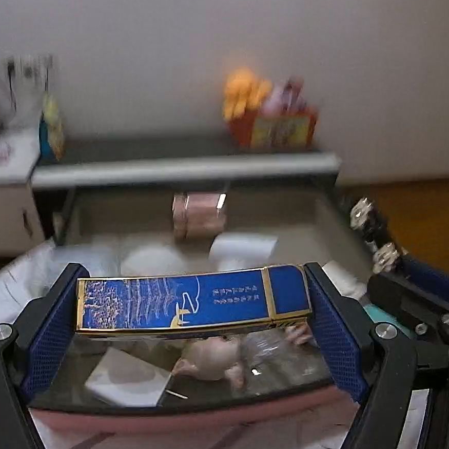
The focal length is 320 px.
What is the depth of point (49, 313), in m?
0.077
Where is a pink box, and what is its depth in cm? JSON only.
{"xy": [200, 212], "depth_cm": 29.7}
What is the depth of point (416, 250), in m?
1.259
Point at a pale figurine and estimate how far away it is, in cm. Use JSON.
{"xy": [216, 360], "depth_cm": 17.7}
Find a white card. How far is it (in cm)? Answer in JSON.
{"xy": [131, 376], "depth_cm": 17.3}
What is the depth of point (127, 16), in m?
1.066
